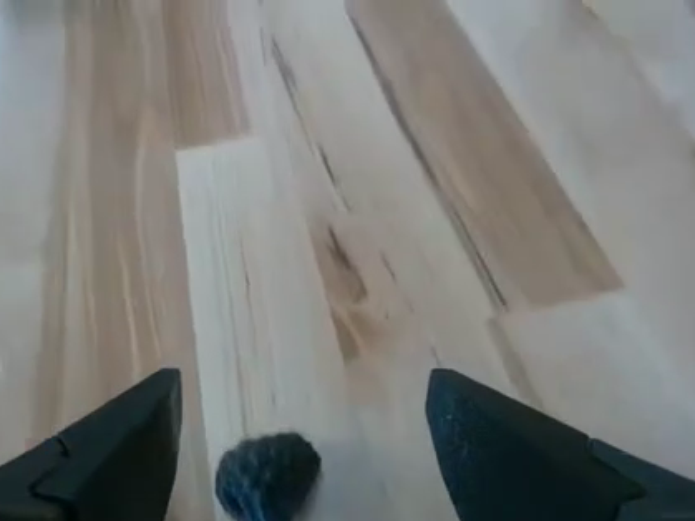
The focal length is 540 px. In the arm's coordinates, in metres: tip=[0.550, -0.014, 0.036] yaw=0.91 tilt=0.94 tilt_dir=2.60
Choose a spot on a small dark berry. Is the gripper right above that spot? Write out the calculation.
Small dark berry: at (267, 482)
Where the gripper would land: (331, 462)
Gap right in the picture ≈ -0.015 m
Gap up in the picture ≈ -0.010 m
Picture right, in the arm's axes = (cos(yaw), sin(yaw)) = (cos(0.91), sin(0.91)) = (0.614, 0.790)
Picture up, in the arm's axes = (-sin(yaw), cos(yaw)) = (-0.790, 0.614)
Move = gap right * picture right + gap up * picture up = -0.015 * (0.614, 0.790) + (-0.010) * (-0.790, 0.614) = (-0.001, -0.018) m
Goal = tip + move = (0.550, -0.014) + (-0.001, -0.018) = (0.549, -0.032) m
Distance to move = sqrt((-0.001)^2 + (-0.018)^2) = 0.018 m
Lined up (within 0.02 m)? 0.018 < 0.02, so yes
